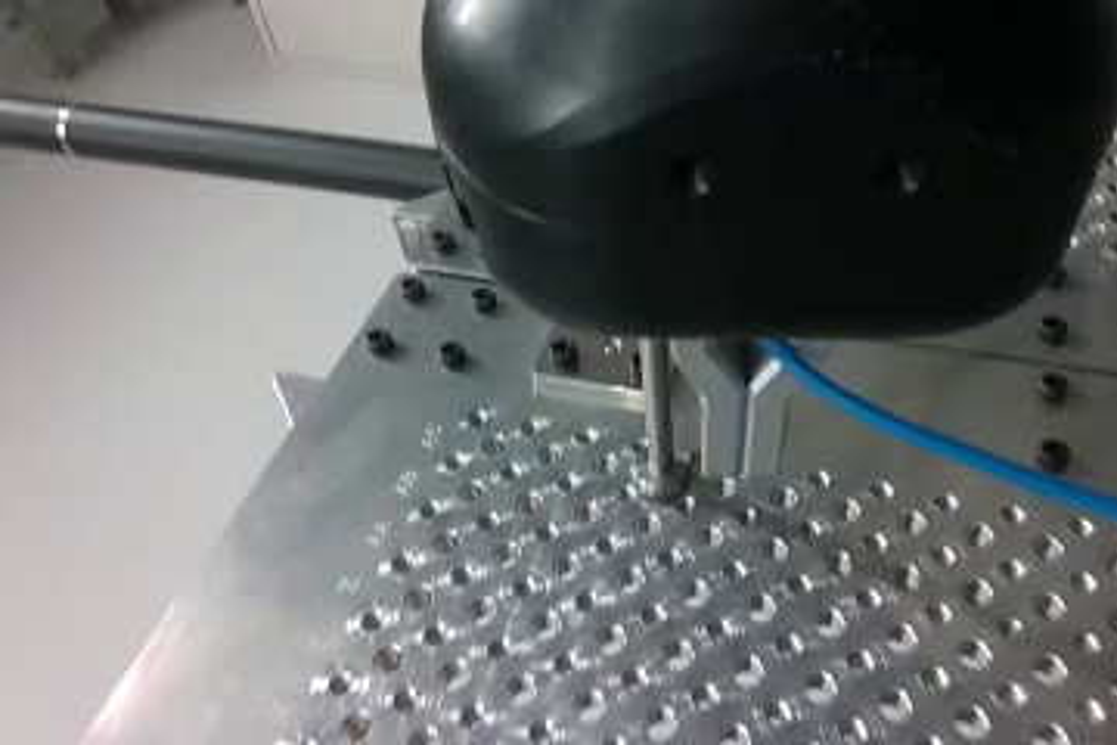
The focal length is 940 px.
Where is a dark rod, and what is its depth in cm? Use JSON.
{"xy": [262, 153], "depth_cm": 50.0}
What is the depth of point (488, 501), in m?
0.305
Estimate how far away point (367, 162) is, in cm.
49.0
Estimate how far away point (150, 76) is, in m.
1.824
